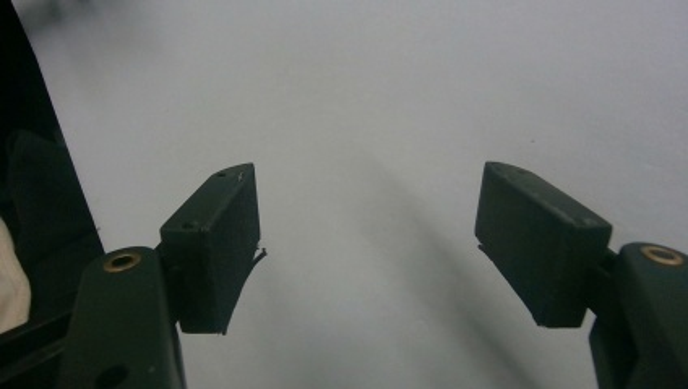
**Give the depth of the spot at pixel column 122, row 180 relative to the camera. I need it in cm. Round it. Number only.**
21

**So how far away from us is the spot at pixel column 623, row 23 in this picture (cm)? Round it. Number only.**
16

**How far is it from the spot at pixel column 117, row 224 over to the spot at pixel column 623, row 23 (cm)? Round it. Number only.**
27

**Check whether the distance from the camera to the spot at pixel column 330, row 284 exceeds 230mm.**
no

